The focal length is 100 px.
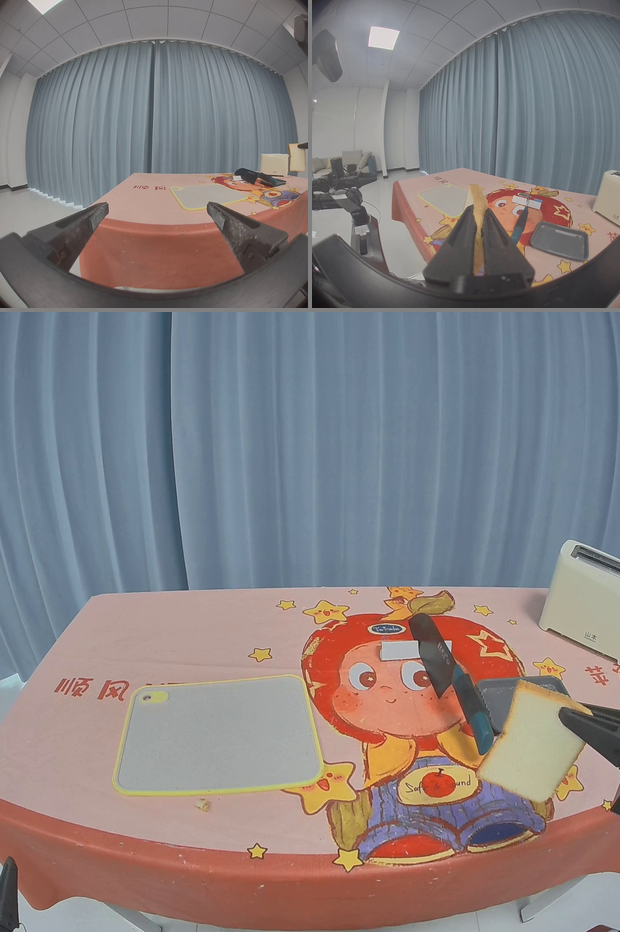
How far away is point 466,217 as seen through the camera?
0.240 ft

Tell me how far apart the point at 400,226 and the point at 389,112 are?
3530 mm

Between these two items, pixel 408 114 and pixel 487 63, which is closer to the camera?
pixel 487 63

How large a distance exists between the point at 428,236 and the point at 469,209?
252mm

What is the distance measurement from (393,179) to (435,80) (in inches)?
113.56

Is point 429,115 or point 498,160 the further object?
point 429,115

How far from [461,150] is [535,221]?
1581 mm

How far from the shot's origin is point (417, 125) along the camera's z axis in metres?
3.436

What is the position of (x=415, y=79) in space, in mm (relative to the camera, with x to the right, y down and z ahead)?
(-1558, -2213, 2587)

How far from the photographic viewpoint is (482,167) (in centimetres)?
141.6

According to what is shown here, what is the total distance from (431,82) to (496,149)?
281.8cm

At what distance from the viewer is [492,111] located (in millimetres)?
1201

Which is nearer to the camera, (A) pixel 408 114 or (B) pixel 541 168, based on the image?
(B) pixel 541 168

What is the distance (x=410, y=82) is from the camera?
8.992 feet

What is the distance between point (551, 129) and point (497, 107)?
0.678 metres

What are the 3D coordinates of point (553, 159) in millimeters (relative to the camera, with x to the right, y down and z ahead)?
(811, 53, 765)

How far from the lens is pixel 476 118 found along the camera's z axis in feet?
4.736

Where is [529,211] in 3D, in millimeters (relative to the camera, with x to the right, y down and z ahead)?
(220, 209, 298)

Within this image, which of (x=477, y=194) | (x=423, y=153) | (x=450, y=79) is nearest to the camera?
(x=477, y=194)

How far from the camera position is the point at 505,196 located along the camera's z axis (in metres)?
0.435

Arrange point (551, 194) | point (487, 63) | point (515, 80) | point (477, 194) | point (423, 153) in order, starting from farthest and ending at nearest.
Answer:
point (423, 153) → point (487, 63) → point (515, 80) → point (551, 194) → point (477, 194)

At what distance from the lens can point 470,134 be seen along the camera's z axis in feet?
5.179

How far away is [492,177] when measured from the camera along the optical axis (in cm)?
67.0
